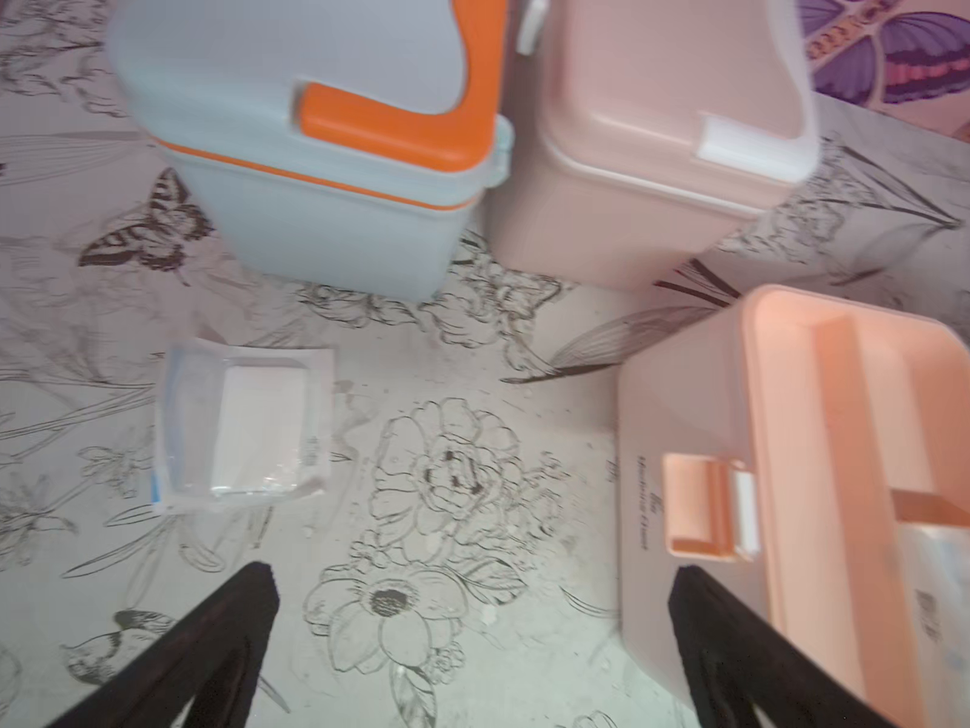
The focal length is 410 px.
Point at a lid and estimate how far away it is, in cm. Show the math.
Pixel: (347, 92)
Opposite edges: (128, 103), (497, 103)
Apparent span = 497 - 128 = 369 px
Physical span ~ 14.0 cm
Distance = focal length * physical span / apparent span = 410 * 14.0 / 369 = 15.6 cm
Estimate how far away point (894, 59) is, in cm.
45.6
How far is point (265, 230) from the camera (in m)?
0.219
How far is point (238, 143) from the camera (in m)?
0.154
